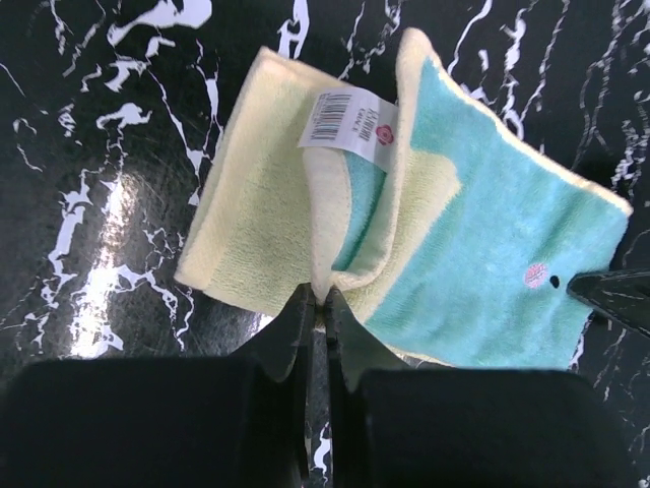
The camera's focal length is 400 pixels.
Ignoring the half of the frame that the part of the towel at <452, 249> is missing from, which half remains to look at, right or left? Right.
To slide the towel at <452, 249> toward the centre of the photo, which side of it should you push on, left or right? Right.
